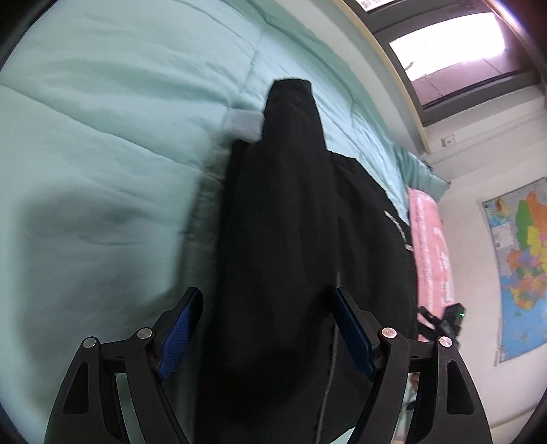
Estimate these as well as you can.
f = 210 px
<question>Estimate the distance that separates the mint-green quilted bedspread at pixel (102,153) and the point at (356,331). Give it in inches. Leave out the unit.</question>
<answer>6.2</answer>
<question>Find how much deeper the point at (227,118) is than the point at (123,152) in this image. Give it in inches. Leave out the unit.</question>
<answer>2.7</answer>
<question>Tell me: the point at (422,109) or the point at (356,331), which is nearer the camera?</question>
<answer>point at (356,331)</answer>
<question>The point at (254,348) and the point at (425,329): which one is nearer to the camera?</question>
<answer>point at (254,348)</answer>
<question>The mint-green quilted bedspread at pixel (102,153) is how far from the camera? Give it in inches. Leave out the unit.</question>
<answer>3.3</answer>
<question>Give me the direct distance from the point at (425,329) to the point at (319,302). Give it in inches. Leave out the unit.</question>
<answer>19.9</answer>
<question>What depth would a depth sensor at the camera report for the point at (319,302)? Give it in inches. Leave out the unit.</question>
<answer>4.4</answer>
